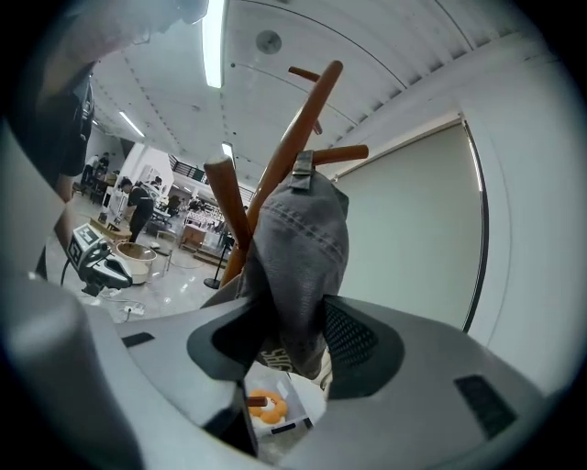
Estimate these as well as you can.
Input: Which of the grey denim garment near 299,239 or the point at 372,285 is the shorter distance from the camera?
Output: grey denim garment near 299,239
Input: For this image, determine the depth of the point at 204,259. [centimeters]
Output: 375
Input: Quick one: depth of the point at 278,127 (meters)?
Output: 1.96
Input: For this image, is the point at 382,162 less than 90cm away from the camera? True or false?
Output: False
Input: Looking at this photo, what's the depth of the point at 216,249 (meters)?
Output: 4.27
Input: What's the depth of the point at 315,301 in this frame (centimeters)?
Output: 9
